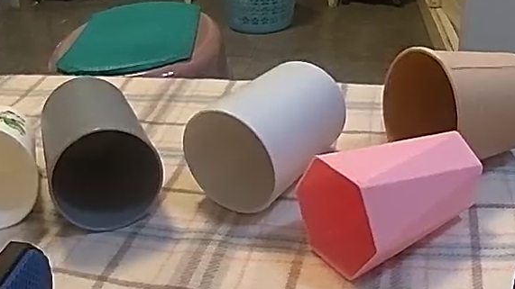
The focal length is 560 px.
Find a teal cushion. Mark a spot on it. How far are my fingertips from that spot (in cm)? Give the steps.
Where the fingertips would meet: at (289, 242), depth ~ 12.9 cm
Teal cushion: at (133, 39), depth ~ 78.2 cm
Ahead = object depth - fingertip depth = 78.2 - 12.9 = 65.3 cm
Right of the fingertips ~ -22.0 cm
Down from the fingertips ~ -10.9 cm
Total distance = sqrt(ahead**2 + right**2 + down**2) = sqrt(65.3**2 + (-22.0)**2 + (-10.9)**2) = 69.8 cm
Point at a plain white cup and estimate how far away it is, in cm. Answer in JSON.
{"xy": [258, 139], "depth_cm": 31.2}
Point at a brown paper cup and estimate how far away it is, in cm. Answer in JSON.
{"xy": [483, 95], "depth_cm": 33.7}
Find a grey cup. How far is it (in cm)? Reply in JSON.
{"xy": [103, 165], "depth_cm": 34.9}
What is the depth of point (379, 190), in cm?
26.5
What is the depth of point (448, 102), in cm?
40.0
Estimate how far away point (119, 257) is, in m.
0.30
